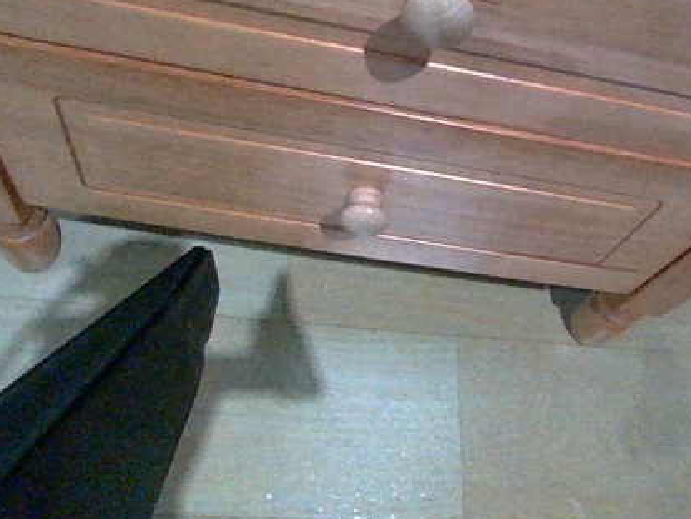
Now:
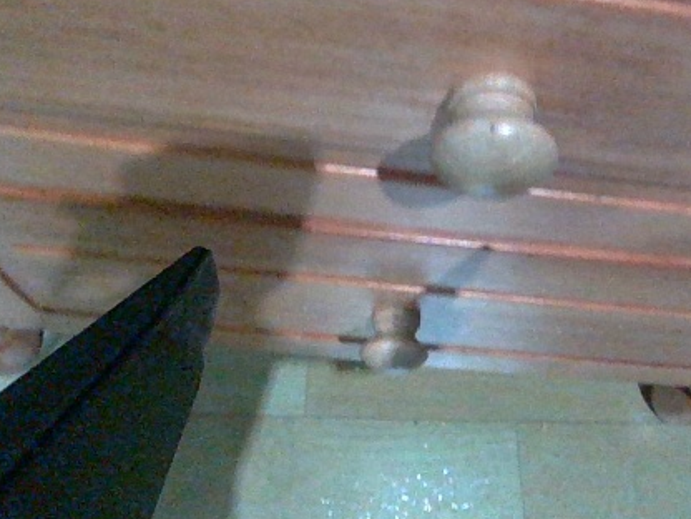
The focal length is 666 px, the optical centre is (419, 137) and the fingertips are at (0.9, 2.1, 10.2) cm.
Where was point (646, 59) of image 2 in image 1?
out of view
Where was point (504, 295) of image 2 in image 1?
[446, 170]
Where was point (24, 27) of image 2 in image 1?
out of view
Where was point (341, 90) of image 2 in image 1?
out of view
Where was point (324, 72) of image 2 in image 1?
out of view
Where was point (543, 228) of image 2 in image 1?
[474, 106]
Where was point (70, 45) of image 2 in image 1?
out of view
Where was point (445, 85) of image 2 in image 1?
out of view
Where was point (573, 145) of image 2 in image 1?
[489, 29]
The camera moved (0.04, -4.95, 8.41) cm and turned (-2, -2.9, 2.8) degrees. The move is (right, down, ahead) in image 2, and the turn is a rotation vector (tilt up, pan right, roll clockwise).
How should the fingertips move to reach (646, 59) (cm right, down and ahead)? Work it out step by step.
Same point in image 1: out of view, so can't triangulate
Estimated depth ≈ 12.1 cm
Right of the camera = (x - centre x) × depth / focal length = (646 - 419) × 12.1 / 666 = 4.1 cm
Down from the camera = (y - centre y) × depth / focal length = (59 - 137) × 12.1 / 666 = -1.4 cm
From the fingertips = (right, down, depth) - fingertips = (4.1, -1.4, 12.1) - (0.9, 2.1, 10.2) = (3.2, -3.5, 1.9) cm
Between the fingers? no
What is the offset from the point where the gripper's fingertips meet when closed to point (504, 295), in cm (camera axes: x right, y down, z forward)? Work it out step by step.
Same point in image 1: (446, 170)
Lens distortion: small
Without the rotation = (446, 170) rotated by (2, 2.9, -2.8) degrees = (481, 145)
Parallax in y = 145 - 295 = -150 px
Pixels from centre = 145 - 137 = 8 px
Depth = (focal length × move down - pixels from centre × move ahead) / parallax = (666 × (-4.95) - 8 × 8.41) / (-150) = (-3296.7 - 67.28) / (-150) = -3363.98 / (-150) = 22.4 cm
Right of the camera = (x - centre x) × depth / focal length = (504 - 419) × 22.4 / 666 = 2.9 cm
Down from the camera = (y - centre y) × depth / focal length = (295 - 137) × 22.4 / 666 = 5.3 cm
From the fingertips = (right, down, depth) - fingertips = (2.9, 5.3, 22.4) - (0.9, 2.1, 10.2) = (2.0, 3.2, 12.2) cm
Between the fingers? no
